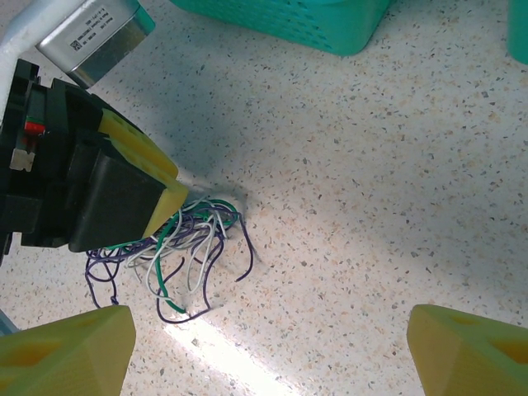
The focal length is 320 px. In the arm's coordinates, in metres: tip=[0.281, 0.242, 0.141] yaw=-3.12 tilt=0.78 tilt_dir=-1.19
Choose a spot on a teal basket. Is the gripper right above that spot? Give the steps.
Teal basket: pixel (336, 26)
Going straight down, the gripper lands at: (333, 301)
Gap right in the image ~ 0.019 m
Gap up in the image ~ 0.163 m
Image right, in the arm's axes = (cos(yaw), sin(yaw)) = (cos(-3.12), sin(-3.12)) = (-1.000, -0.022)
Image up, in the arm's axes = (-sin(yaw), cos(yaw)) = (0.022, -1.000)
Move = gap right * image right + gap up * image up = 0.019 * (-1.000, -0.022) + 0.163 * (0.022, -1.000) = (-0.015, -0.163) m
New position = tip + move = (0.281, 0.242) + (-0.015, -0.163) = (0.266, 0.079) m
Length of the move = sqrt((-0.015)**2 + (-0.163)**2) = 0.164 m
Lined up (within 0.02 m)? 0.164 >= 0.02, so no
